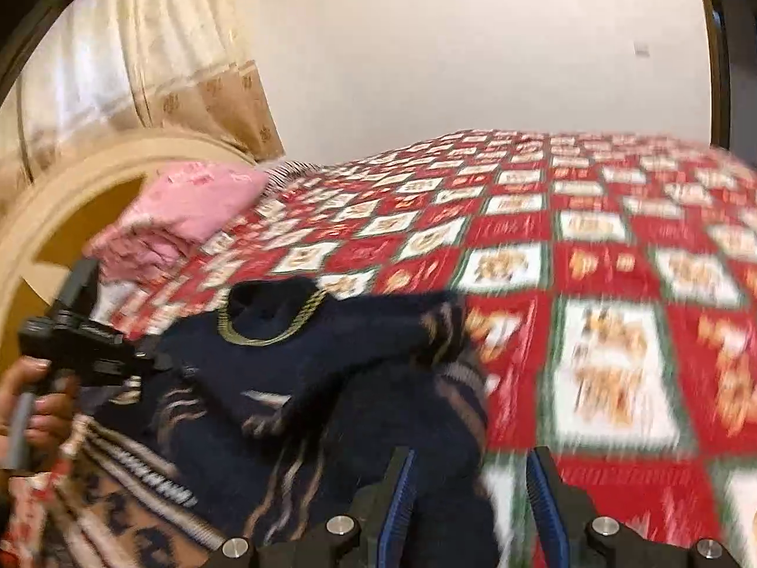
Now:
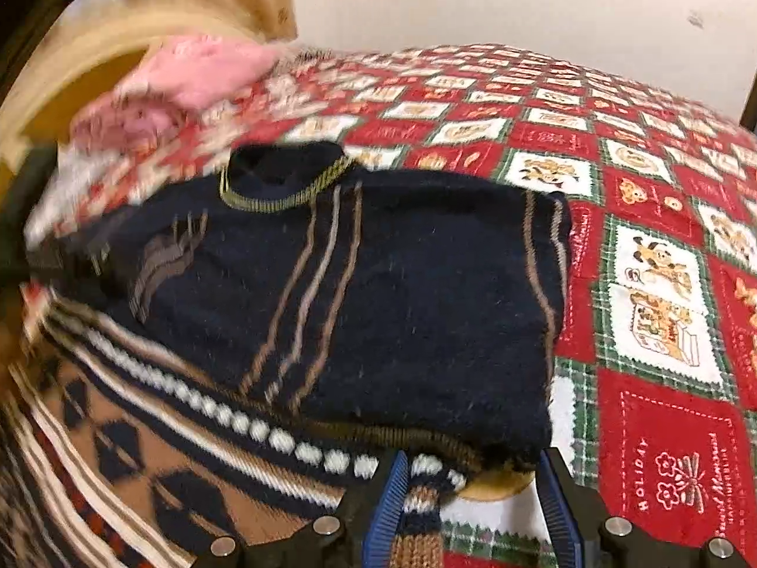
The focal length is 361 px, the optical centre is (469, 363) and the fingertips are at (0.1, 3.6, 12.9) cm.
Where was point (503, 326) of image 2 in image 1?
[442, 436]
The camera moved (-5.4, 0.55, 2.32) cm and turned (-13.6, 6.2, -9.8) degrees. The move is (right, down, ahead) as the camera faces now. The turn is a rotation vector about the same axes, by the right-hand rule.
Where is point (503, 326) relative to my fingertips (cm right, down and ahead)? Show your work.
In image 1: (442, 436)
Lens distortion: small
Without the rotation = (442, 436) rotated by (13.6, -6.2, 9.8) degrees = (398, 341)
Parallax in x = 398 - 503 = -105 px
Pixels from centre = 398 - 469 = -71 px
Depth = (focal length · move right - pixels from centre · move ahead) / parallax = (361 · (-5.4) - (-71) · 2.32) / (-105) = (-1949.4 - (-164.72)) / (-105) = -1784.68 / (-105) = 17.0 cm
Right of the camera = (x - centre x) · depth / focal length = (503 - 469) · 17.0 / 361 = 1.6 cm
Down from the camera = (y - centre y) · depth / focal length = (326 - 363) · 17.0 / 361 = -1.7 cm
Offset = (right, down, depth) - fingertips = (1.6, -1.7, 17.0) - (0.1, 3.6, 12.9) = (1.5, -5.3, 4.1) cm
Between the fingers? no
